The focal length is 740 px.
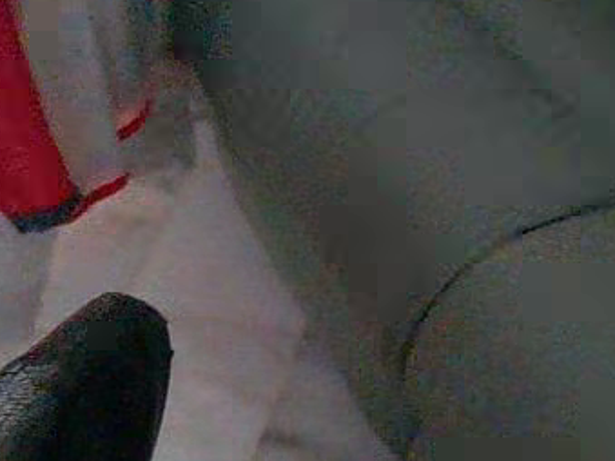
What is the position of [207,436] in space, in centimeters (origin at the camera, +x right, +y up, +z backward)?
(-10.9, -22.7, -80.1)

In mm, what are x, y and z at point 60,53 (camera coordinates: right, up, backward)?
(-208, 149, -647)

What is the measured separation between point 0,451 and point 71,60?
0.645 metres

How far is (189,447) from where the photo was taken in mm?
792

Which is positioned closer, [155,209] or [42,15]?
[42,15]

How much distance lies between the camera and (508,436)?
44.0 centimetres

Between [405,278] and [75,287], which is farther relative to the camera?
[75,287]

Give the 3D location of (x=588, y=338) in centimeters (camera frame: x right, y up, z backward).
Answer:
(17.0, -6.5, -43.2)

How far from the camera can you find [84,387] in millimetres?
73

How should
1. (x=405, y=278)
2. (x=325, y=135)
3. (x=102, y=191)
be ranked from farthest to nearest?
(x=102, y=191) > (x=325, y=135) > (x=405, y=278)

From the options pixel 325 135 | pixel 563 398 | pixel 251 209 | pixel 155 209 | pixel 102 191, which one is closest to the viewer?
pixel 563 398

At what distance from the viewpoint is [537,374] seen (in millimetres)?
434

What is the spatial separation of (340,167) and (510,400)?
0.237 metres

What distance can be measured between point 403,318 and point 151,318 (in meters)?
0.448

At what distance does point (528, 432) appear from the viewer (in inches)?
16.86

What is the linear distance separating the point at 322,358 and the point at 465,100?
40.3cm

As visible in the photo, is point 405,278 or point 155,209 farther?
point 155,209

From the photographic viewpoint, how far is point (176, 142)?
110.7 centimetres

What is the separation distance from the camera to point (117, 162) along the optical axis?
77.2 centimetres

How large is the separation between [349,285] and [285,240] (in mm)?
170

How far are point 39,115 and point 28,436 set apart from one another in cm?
59.4

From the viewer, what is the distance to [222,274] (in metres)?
0.940

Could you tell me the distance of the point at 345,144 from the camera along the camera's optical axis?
59.1 centimetres
